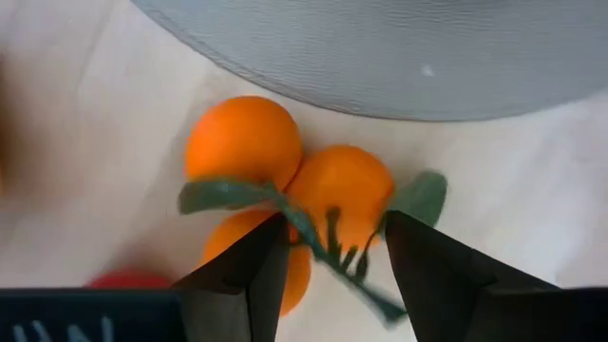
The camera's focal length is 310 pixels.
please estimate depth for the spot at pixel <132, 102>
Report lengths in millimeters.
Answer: 135 millimeters
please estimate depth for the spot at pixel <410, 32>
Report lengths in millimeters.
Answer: 130 millimeters
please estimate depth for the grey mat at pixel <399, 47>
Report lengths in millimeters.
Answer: 131 millimeters
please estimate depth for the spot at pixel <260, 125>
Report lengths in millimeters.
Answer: 115 millimeters
